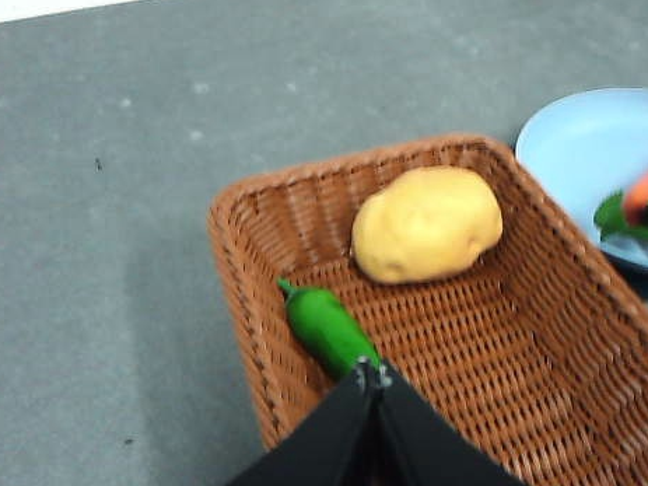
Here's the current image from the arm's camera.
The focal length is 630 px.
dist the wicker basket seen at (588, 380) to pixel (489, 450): 6.5 centimetres
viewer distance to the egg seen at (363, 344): not in this picture
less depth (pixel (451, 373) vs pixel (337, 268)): pixel (451, 373)
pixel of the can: can't see any can
